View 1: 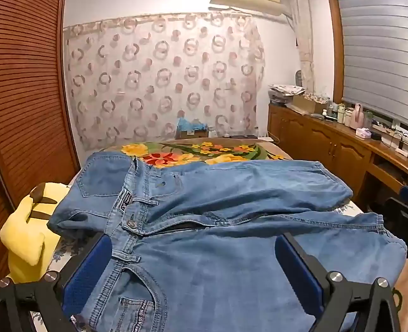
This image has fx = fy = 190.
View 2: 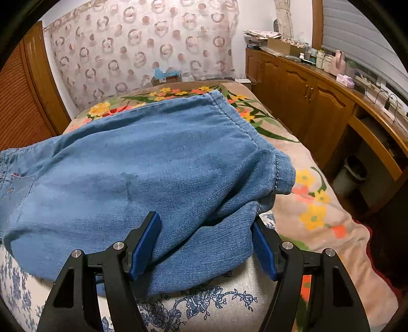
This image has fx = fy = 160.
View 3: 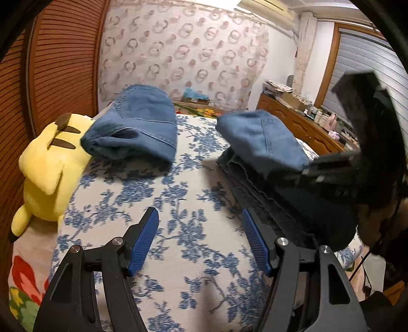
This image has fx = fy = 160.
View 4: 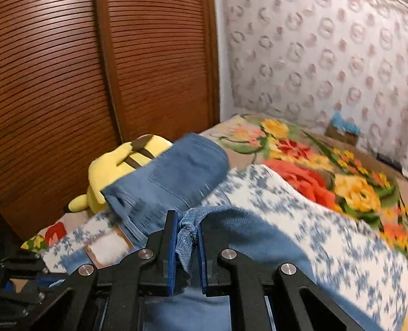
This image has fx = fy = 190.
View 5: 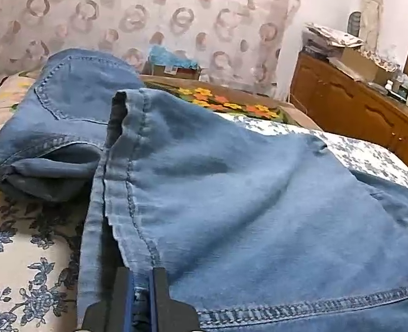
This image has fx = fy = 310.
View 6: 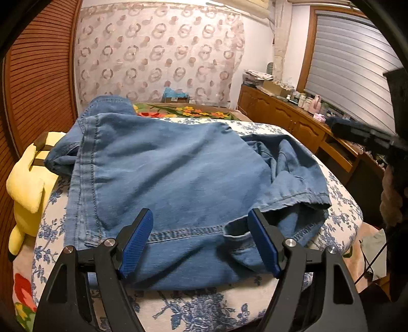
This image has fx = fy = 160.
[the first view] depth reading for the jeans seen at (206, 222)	0.31 m
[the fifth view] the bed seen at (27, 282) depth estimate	0.17 m
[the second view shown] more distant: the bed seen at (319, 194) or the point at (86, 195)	The bed seen at (319, 194)
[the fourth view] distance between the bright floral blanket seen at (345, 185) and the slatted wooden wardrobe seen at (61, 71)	1.35 m
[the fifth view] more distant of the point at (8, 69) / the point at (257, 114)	The point at (8, 69)
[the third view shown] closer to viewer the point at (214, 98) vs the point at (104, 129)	The point at (104, 129)
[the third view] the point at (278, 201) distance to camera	0.20 m
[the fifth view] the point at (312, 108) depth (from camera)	2.18 m
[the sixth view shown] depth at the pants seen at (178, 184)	0.18 m
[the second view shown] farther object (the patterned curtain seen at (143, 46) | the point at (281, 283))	The patterned curtain seen at (143, 46)
